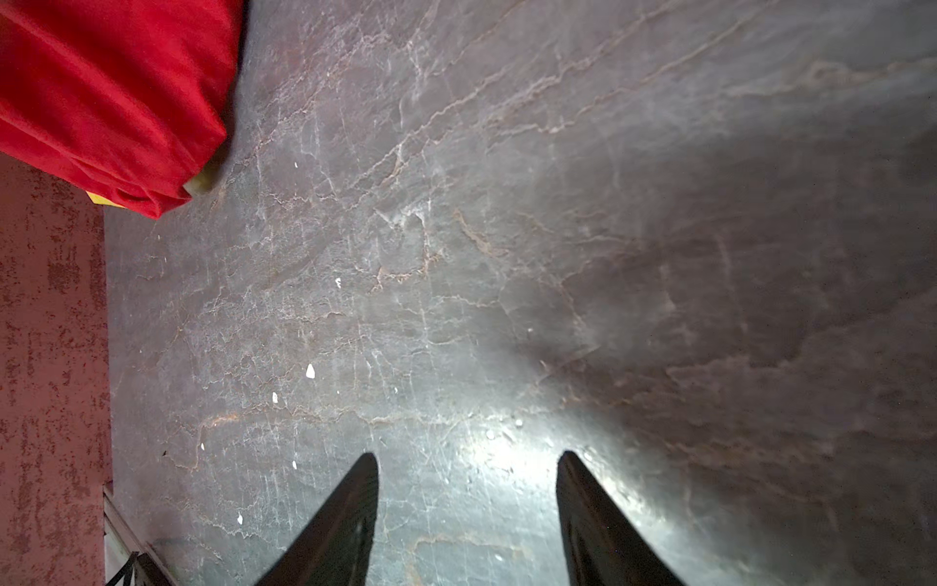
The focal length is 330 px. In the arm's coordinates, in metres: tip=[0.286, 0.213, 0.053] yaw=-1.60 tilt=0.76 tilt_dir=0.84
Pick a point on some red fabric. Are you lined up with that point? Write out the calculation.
Red fabric: pixel (118, 72)
Where the gripper would land if it went straight down: (520, 424)
Gap right in the picture ~ -0.257 m
Gap up in the picture ~ 0.184 m
Picture right, in the arm's axes = (cos(yaw), sin(yaw)) = (cos(-1.60), sin(-1.60)) = (-0.029, -1.000)
Picture up, in the arm's axes = (-sin(yaw), cos(yaw)) = (1.000, -0.029)
Move = gap right * picture right + gap up * picture up = -0.257 * (-0.029, -1.000) + 0.184 * (1.000, -0.029) = (0.191, 0.252) m
New position = tip + move = (0.286, 0.213) + (0.191, 0.252) = (0.477, 0.465) m
Length of the move = sqrt(0.191**2 + 0.252**2) = 0.316 m
Lined up (within 0.02 m)? 0.316 >= 0.02, so no
